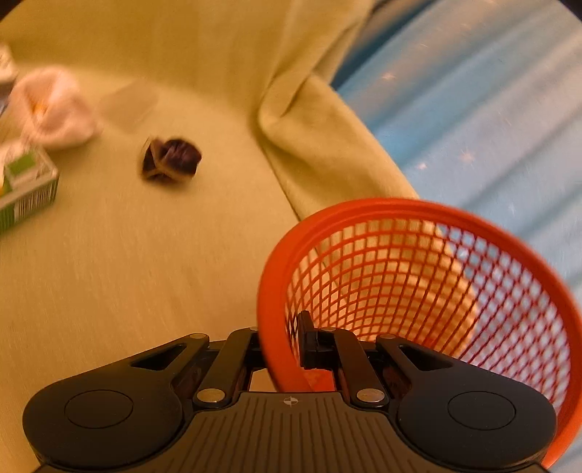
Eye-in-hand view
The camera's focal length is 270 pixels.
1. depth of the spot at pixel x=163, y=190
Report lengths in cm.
It's roughly 24.7 centimeters from the lens.
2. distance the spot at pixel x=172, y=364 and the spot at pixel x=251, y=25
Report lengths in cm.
I get 49.0 centimeters.
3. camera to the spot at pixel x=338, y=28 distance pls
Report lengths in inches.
The camera is 14.6 inches from the spot at pixel x=338, y=28.
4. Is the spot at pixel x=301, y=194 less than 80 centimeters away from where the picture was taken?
Yes
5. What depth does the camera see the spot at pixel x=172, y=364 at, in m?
Roughly 0.065 meters.
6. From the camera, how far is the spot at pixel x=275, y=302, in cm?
10.0 centimeters from the camera.
